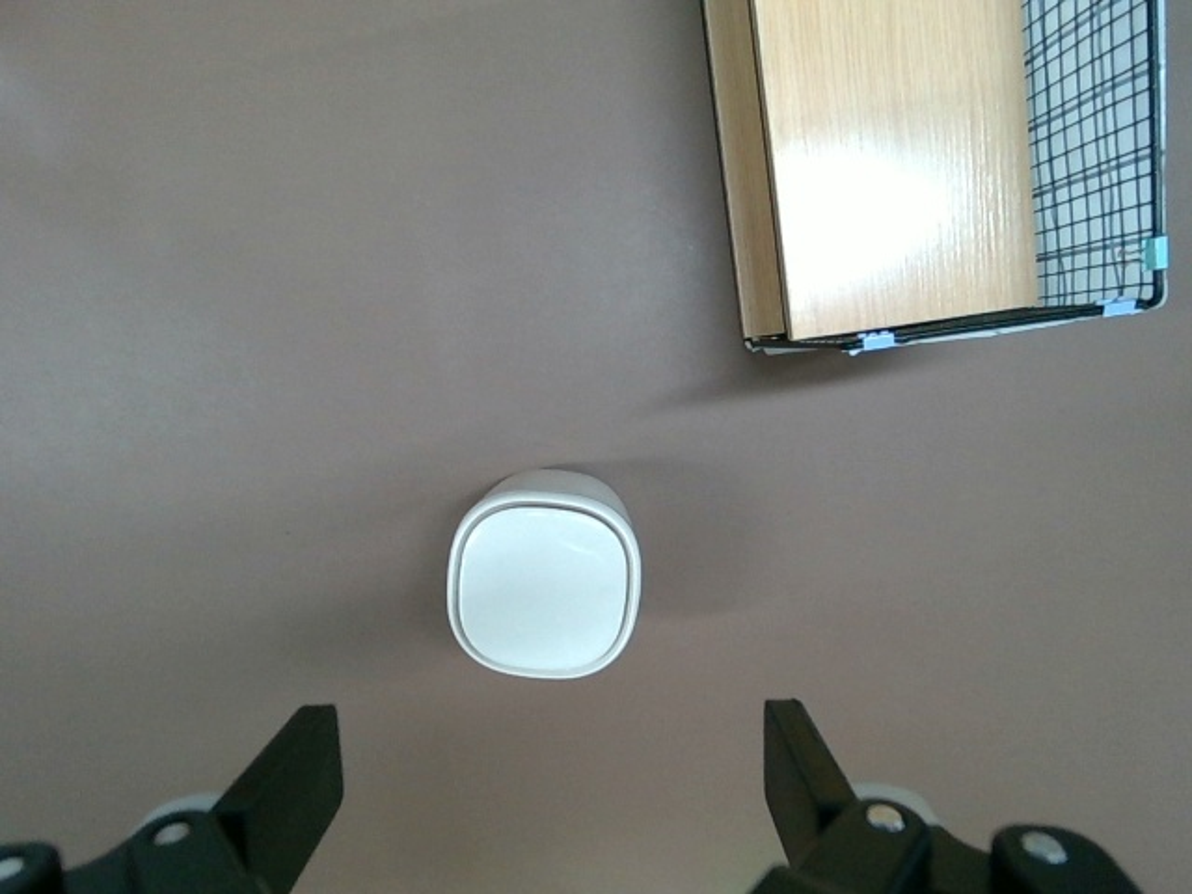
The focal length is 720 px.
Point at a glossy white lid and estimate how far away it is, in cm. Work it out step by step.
Position in the image: (544, 576)
Edges: (449, 584), (639, 584)
Span in the image = 639 - 449 = 190 px
True span: about 13.4 cm
Distance from the camera = focal length * true span / span in the image = 720 * 13.4 / 190 = 50.8 cm
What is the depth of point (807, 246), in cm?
50.7
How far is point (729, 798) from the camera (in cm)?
65.9
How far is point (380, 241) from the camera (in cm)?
58.2
